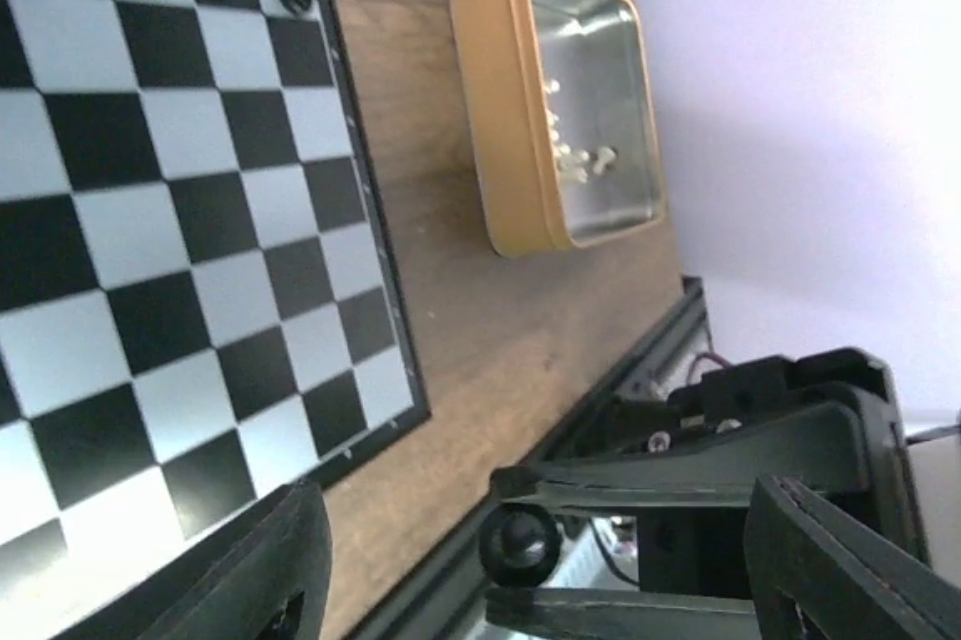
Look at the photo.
- camera-to-pawn @ column 527, row 542 distance: 12 cm
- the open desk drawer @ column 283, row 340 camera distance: not in this picture
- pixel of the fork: not in this picture
